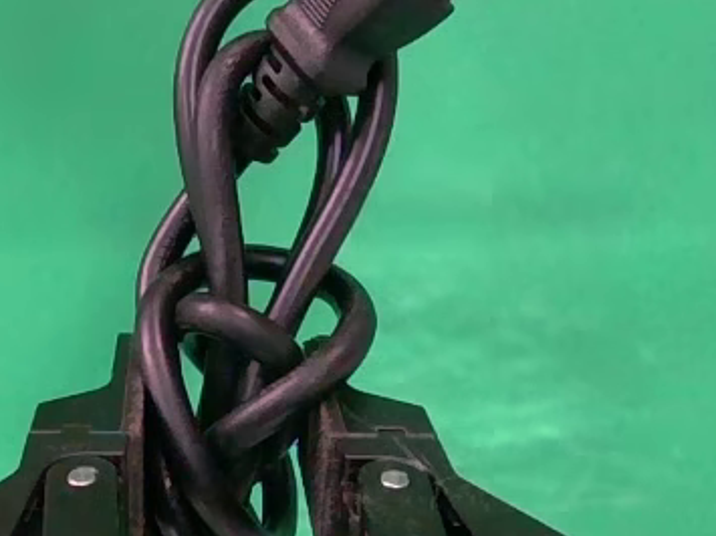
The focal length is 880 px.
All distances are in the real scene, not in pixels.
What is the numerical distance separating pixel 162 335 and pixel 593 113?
0.21 metres

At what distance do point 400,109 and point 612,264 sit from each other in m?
0.09

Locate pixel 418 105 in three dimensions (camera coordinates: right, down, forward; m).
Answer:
(0.018, -0.052, 0.304)

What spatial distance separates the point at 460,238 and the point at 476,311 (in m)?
0.03

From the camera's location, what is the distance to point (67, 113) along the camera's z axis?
0.29 meters

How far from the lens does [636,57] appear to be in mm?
312

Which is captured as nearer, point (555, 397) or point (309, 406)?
point (309, 406)

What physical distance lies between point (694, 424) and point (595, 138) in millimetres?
105

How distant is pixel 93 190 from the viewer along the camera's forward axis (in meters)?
0.29

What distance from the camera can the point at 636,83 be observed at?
1.027 feet

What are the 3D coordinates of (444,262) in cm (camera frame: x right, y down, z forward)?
(2.7, -0.1, 31.0)

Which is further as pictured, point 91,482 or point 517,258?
point 517,258

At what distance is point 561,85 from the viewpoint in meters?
0.31

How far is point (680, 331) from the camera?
323 millimetres

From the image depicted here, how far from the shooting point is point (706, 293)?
0.32 m

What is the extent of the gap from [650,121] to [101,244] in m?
0.18

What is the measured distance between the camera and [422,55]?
0.30 metres

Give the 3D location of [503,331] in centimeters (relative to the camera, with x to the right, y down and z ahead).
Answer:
(4.8, 2.2, 31.4)

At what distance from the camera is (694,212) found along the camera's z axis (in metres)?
0.32

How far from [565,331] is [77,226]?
0.557 feet
